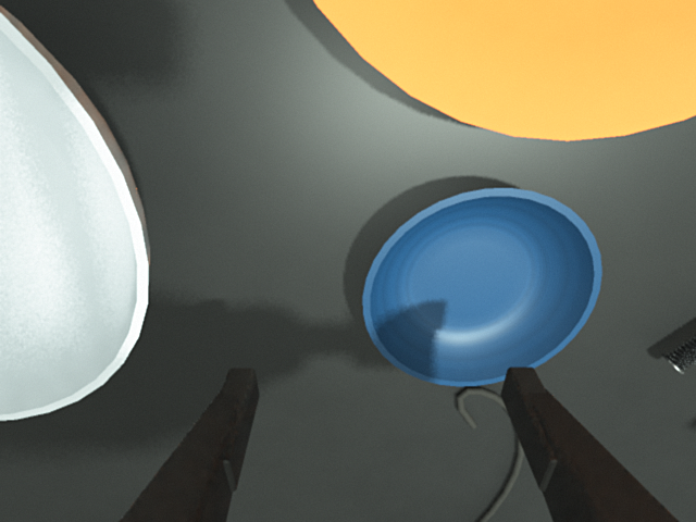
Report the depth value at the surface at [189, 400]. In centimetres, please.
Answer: 21.8 centimetres
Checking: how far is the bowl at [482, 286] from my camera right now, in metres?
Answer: 0.179 metres
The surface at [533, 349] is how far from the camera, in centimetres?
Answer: 18.2 centimetres
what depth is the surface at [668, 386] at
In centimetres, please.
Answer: 21.6 centimetres
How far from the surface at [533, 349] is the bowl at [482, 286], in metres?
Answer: 0.038 metres
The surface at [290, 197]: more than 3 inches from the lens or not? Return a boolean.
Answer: true
